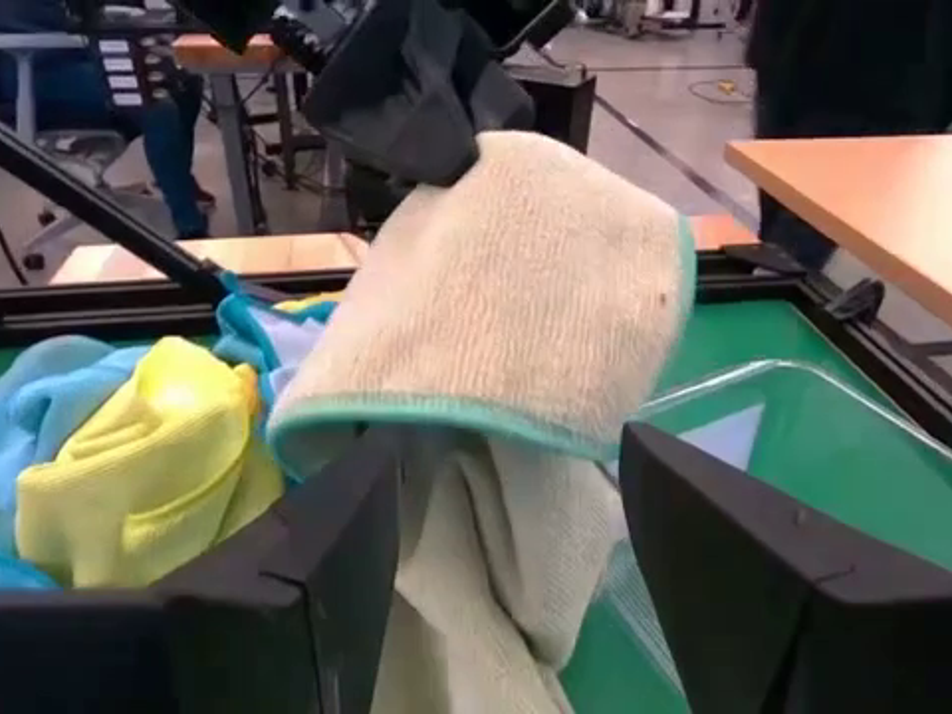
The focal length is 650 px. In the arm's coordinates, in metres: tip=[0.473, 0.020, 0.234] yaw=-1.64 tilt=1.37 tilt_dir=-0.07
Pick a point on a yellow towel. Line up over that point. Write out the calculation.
Yellow towel: at (159, 478)
Spot straight below the gripper: below the image
Offset right in the image ≈ -0.144 m
Offset up in the image ≈ 0.138 m
Image right, in the arm's axes = (cos(yaw), sin(yaw)) = (cos(-1.64), sin(-1.64)) = (-0.069, -0.998)
Image up, in the arm's axes = (-sin(yaw), cos(yaw)) = (0.998, -0.069)
Move = offset right * image right + offset up * image up = -0.144 * (-0.069, -0.998) + 0.138 * (0.998, -0.069) = (0.148, 0.134) m
Goal = tip + move = (0.473, 0.020) + (0.148, 0.134) = (0.621, 0.154) m
Length of the move = sqrt(0.148^2 + 0.134^2) = 0.200 m
Lined up already (within 0.02 m)? 0.200 >= 0.02, so no
